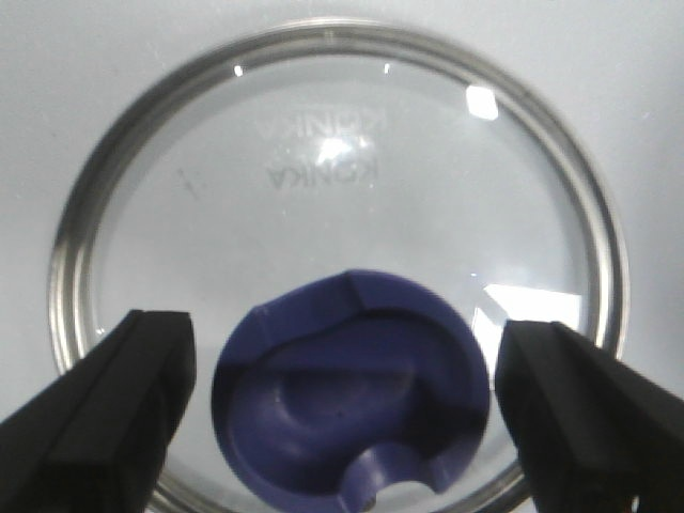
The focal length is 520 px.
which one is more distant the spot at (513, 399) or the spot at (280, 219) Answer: The spot at (280, 219).
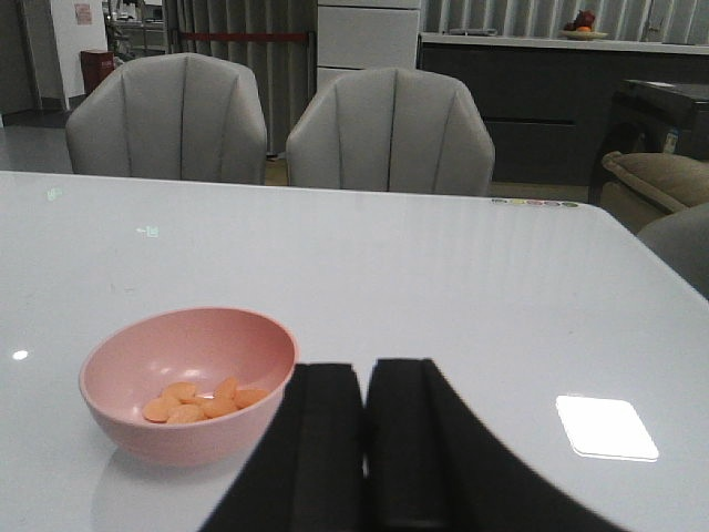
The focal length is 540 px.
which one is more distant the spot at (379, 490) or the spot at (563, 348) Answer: The spot at (563, 348).
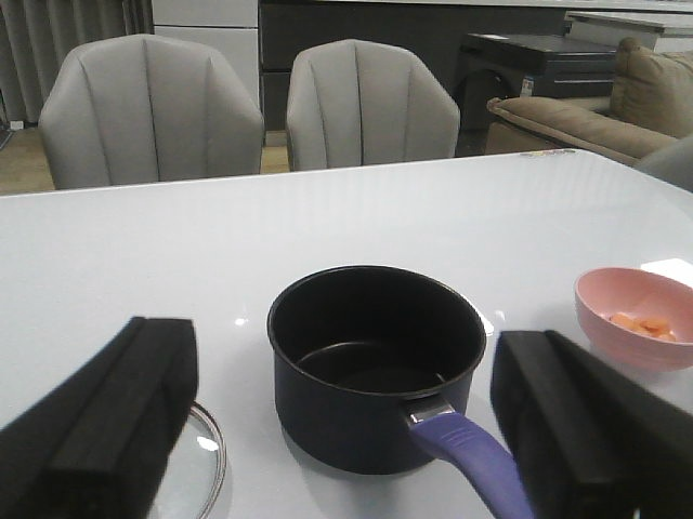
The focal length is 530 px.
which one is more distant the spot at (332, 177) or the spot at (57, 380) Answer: The spot at (332, 177).
